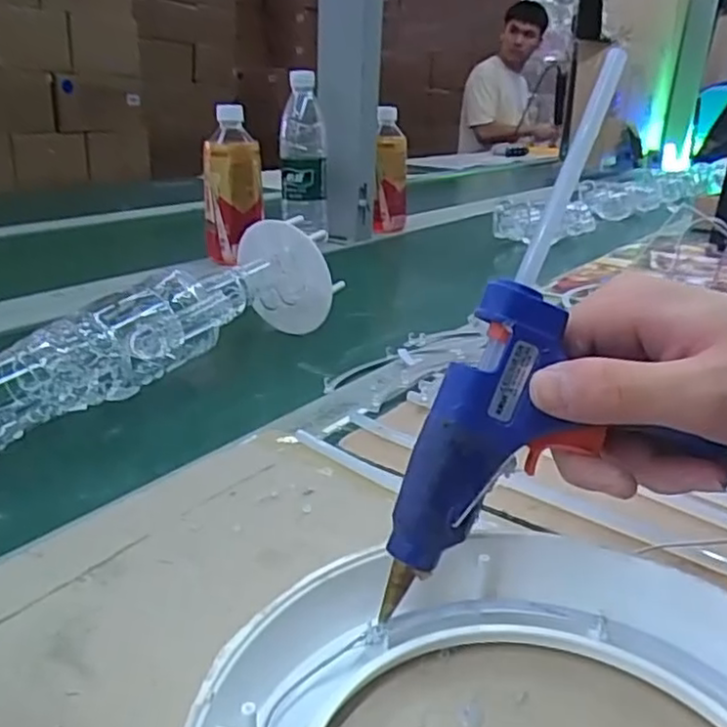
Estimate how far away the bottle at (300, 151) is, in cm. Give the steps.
Edges: (303, 70), (305, 231)
Real span: about 22.2 cm
Span in pixels = sqrt((305 - 303)^2 + (231 - 70)^2) = 161 px
Focal length: about 690 px
Distance from the camera = focal length * real span / span in pixels = 690 * 22.2 / 161 = 95.1 cm
